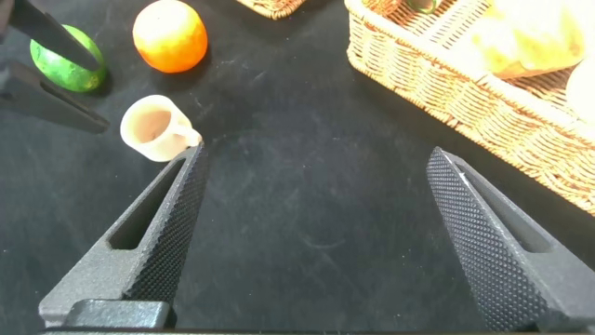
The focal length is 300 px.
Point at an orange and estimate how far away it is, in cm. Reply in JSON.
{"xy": [168, 31], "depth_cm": 29.7}
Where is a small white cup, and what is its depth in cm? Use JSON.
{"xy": [155, 116], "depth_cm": 28.7}
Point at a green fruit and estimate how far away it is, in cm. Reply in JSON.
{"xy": [77, 79], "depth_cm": 32.1}
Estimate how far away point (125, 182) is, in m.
0.300
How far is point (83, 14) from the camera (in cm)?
41.4
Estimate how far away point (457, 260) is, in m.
0.221
